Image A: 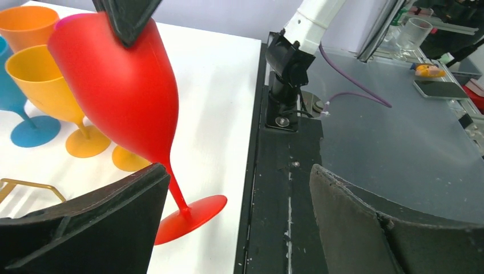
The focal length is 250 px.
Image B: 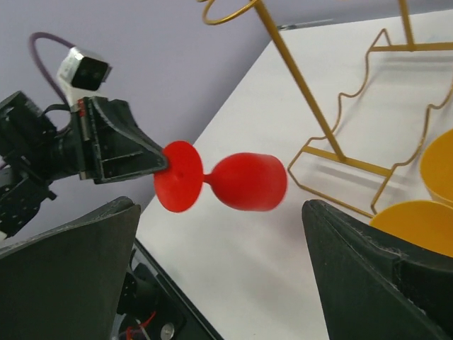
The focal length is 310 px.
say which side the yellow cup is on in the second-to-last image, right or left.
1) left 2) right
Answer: 1)
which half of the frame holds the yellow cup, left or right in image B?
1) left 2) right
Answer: 2)
